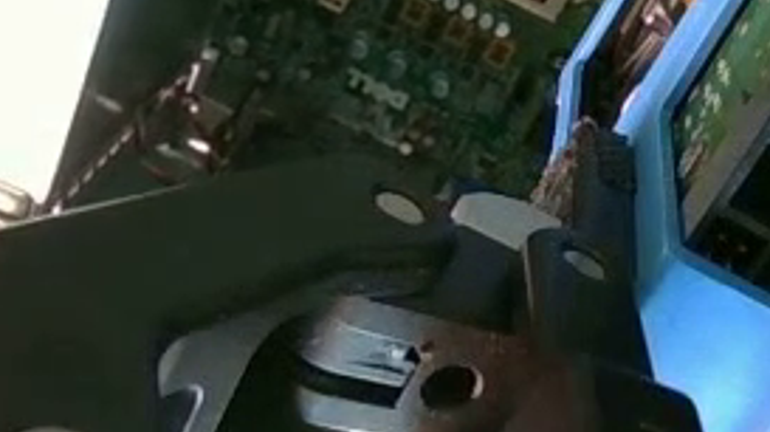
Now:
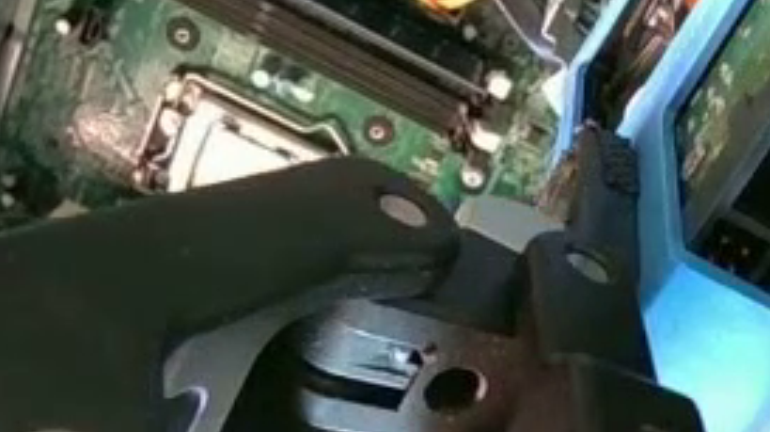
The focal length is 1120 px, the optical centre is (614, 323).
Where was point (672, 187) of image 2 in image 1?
moved
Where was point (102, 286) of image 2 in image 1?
on the gripper
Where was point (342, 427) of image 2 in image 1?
on the gripper
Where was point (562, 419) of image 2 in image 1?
on the gripper
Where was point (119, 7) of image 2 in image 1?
out of view
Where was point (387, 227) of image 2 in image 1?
on the gripper
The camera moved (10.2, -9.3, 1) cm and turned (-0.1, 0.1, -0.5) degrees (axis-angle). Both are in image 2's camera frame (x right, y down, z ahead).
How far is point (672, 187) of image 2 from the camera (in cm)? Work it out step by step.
Same point in image 1: it moved, so can't triangulate
Depth by eye ≈ 14.1 cm
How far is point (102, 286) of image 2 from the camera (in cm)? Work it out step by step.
Same point in image 1: it moves with the camera, so can't triangulate
Depth by eye ≈ 8.2 cm
